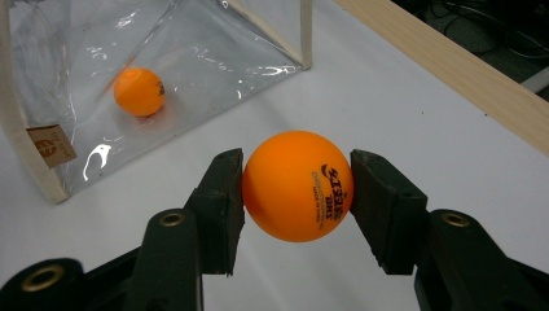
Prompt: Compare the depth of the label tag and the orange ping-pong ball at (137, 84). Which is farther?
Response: The orange ping-pong ball.

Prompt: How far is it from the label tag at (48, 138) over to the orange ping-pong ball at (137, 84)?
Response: 71 mm.

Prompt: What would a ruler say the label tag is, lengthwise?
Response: 28 mm.

